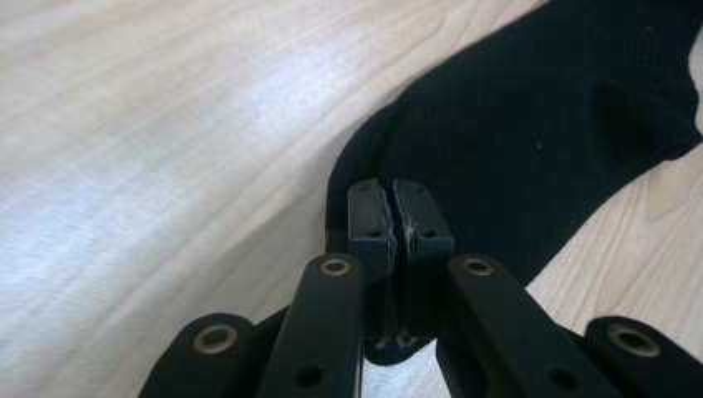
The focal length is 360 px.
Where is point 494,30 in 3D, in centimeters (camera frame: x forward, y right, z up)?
(16.9, 6.8, 8.0)

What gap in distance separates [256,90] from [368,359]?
0.306 ft

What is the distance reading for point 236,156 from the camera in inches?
4.56

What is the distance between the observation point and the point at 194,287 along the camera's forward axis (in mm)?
102

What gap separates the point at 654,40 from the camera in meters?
0.192

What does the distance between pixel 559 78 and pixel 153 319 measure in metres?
0.190

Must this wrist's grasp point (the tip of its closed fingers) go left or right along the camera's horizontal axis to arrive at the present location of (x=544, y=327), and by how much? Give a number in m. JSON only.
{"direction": "right", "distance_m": 0.021}

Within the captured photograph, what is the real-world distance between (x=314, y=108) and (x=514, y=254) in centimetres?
8.7

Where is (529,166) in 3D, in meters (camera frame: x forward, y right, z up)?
(0.143, 0.071, 0.013)

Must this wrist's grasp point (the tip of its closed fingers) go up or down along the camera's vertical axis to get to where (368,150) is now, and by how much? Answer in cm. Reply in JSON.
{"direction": "up", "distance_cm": 2.3}

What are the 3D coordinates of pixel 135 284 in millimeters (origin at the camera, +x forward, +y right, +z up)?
(98, -59, -23)

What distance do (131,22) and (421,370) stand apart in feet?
0.480

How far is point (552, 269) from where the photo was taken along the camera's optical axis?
0.137 m

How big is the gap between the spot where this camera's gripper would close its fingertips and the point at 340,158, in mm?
27

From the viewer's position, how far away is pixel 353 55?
0.141 m

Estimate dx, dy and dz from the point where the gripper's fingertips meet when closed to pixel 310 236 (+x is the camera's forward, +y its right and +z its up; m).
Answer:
(0.002, -0.023, -0.004)

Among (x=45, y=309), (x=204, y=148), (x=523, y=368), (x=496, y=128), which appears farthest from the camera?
(x=496, y=128)

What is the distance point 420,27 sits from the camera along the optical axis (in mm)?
156

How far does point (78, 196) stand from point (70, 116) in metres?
0.025

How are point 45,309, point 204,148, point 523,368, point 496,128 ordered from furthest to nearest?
point 496,128
point 204,148
point 45,309
point 523,368

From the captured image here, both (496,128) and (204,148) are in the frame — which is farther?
(496,128)

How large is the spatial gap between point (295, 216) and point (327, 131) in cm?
3.3

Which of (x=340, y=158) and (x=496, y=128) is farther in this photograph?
(x=496, y=128)

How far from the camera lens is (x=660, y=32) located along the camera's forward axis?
7.68 inches

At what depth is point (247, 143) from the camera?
0.388 ft

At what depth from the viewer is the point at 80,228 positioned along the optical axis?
0.098m

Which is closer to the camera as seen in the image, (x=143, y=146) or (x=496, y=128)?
(x=143, y=146)
